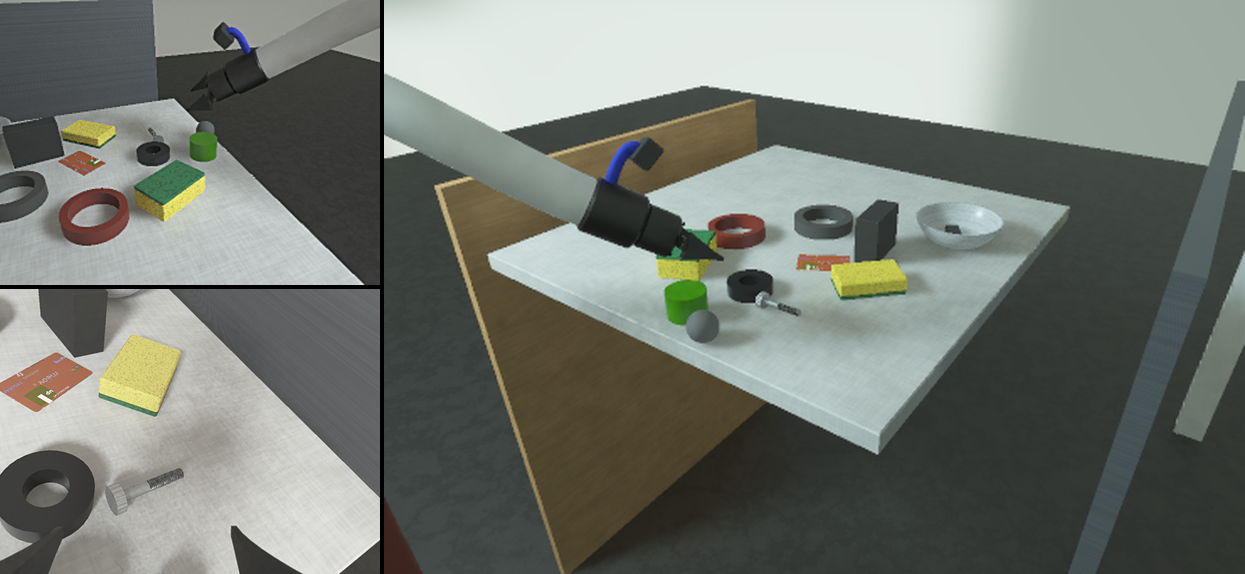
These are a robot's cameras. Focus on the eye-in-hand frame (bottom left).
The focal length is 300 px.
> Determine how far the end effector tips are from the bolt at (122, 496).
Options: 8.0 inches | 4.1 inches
4.1 inches
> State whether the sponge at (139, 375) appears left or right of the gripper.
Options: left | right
left
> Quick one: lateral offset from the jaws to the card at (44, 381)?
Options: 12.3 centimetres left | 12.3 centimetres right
12.3 centimetres left
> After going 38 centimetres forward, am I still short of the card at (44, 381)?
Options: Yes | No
No
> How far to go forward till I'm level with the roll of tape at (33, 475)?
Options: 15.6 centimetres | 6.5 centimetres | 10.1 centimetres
10.1 centimetres
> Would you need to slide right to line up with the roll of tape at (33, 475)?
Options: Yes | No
No
